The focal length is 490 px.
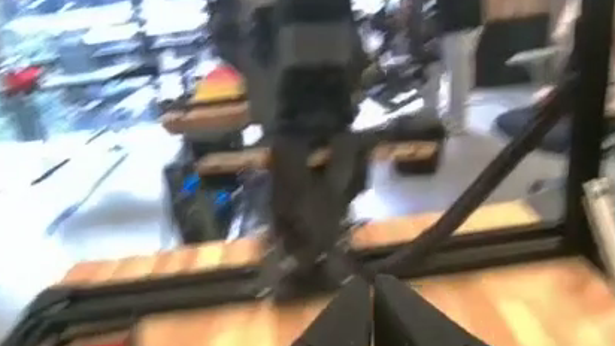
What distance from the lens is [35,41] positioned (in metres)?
4.542

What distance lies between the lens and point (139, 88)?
4.634m

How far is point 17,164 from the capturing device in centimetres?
461.6

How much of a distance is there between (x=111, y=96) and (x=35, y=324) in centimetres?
437.7

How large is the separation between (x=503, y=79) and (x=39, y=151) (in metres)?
4.282

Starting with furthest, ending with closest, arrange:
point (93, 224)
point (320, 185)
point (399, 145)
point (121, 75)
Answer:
1. point (121, 75)
2. point (93, 224)
3. point (399, 145)
4. point (320, 185)

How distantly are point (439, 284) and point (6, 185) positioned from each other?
452.6cm

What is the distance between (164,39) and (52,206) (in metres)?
1.797

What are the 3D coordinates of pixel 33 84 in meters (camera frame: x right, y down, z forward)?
(-2.518, -0.808, 4.625)

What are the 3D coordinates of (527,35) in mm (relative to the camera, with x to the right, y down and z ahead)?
(1892, -1181, 4152)

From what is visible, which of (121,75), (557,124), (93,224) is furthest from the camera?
(121,75)

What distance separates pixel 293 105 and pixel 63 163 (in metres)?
4.845

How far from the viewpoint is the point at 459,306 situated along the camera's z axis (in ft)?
1.817

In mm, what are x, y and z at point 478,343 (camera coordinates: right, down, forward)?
(25, 25, 68)

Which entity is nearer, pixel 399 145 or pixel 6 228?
pixel 399 145

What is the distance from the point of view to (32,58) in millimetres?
4579

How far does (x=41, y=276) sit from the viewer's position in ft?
8.629

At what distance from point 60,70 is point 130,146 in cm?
89.9

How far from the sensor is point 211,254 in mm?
770

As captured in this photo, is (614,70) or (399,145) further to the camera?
(614,70)

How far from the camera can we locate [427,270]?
617 millimetres

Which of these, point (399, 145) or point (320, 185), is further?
point (399, 145)

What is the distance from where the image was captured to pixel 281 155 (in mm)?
329
